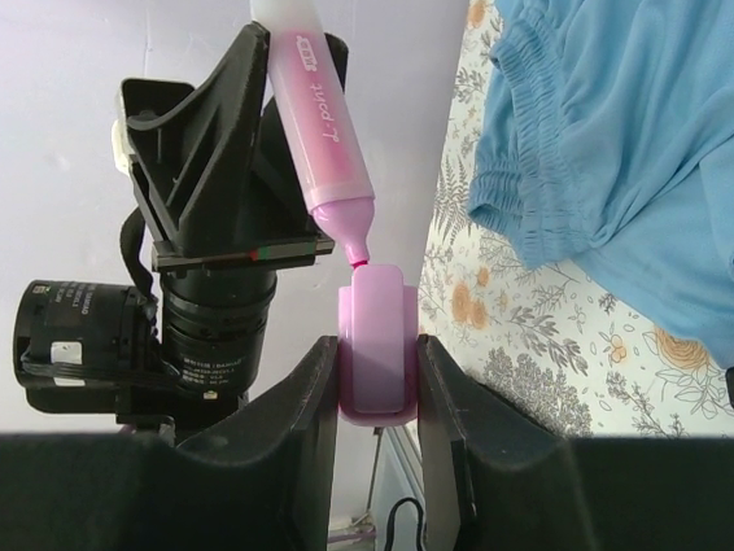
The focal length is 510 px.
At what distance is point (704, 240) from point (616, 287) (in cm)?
7.1

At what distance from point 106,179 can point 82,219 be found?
5.5 centimetres

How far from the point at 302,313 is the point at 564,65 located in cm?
46.3

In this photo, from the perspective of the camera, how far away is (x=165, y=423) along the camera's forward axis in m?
0.29

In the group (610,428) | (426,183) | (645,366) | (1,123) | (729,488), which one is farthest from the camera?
(426,183)

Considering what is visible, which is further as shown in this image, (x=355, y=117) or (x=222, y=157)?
(x=355, y=117)

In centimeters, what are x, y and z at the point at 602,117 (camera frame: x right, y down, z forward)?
(13.7, -9.2, 29.1)

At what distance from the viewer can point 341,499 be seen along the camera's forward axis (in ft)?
2.84

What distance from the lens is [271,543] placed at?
0.204ft

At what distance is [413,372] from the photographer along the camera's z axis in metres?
0.14

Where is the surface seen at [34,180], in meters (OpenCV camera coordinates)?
(-0.354, -0.101, 0.552)

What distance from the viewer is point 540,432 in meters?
0.08

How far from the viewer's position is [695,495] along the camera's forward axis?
31mm

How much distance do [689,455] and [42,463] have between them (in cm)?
4.3

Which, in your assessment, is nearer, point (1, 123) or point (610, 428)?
point (610, 428)

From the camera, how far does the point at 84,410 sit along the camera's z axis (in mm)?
285

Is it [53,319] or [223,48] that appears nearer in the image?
[53,319]

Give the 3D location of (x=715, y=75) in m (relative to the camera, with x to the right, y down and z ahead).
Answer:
(0.172, -0.099, 0.244)

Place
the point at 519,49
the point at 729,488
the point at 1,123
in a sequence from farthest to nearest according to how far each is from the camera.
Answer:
the point at 1,123, the point at 519,49, the point at 729,488

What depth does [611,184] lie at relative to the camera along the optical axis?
0.30 meters

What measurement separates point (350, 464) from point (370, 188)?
75.2 centimetres

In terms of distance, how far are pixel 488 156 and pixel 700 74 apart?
185 mm

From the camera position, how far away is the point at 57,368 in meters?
0.26
